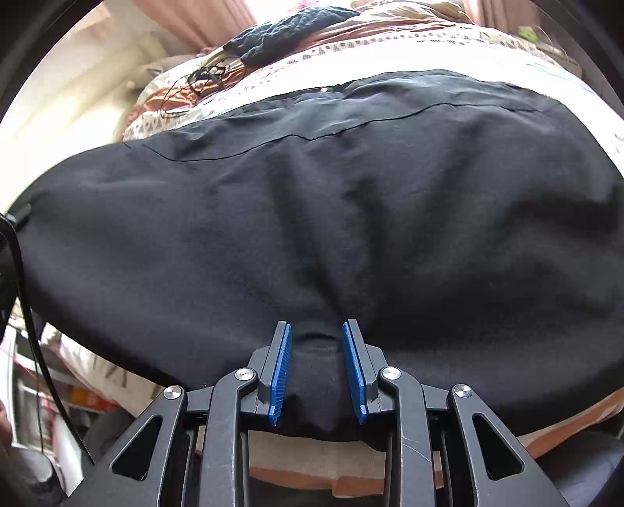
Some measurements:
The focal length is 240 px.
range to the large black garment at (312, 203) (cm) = 14.6
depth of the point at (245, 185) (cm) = 16.2
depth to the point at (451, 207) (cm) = 11.8
